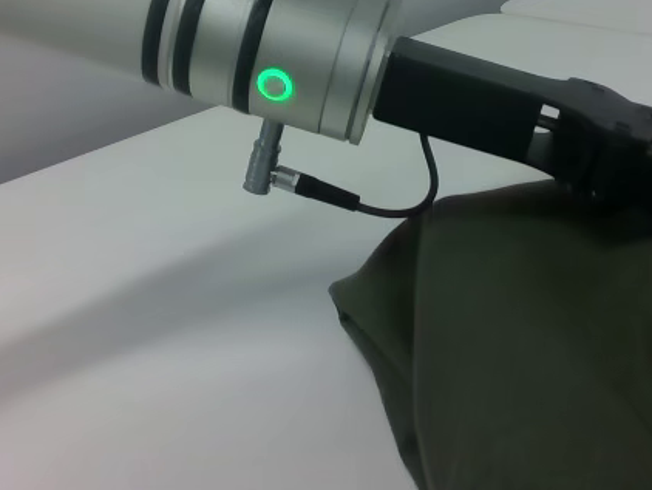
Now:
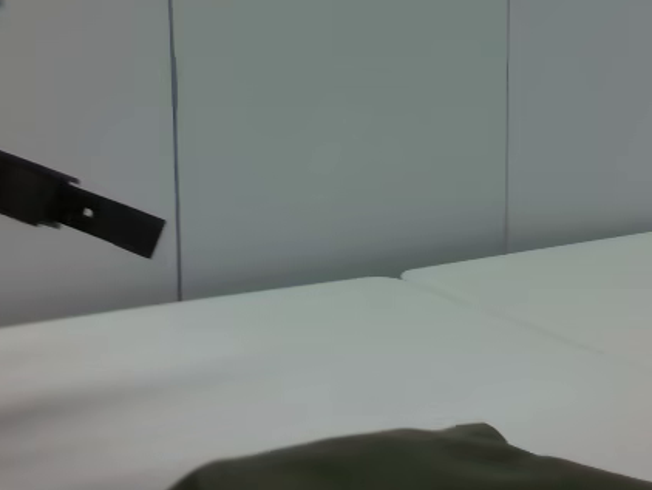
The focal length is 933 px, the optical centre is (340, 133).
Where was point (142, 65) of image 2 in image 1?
out of view
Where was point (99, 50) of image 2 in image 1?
out of view
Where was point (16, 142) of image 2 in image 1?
out of view
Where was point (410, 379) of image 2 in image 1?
hidden
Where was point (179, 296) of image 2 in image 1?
hidden
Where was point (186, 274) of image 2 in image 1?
hidden
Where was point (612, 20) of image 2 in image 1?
out of view
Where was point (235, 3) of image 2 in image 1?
out of view
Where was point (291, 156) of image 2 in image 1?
out of view
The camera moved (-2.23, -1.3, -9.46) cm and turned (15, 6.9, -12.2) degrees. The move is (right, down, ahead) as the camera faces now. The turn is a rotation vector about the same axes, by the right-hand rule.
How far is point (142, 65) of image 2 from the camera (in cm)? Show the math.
In image 1: out of view, so can't triangulate
Depth by eye: about 87.1 cm
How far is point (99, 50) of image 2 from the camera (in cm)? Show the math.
In image 1: out of view, so can't triangulate
Depth by eye: about 85.2 cm
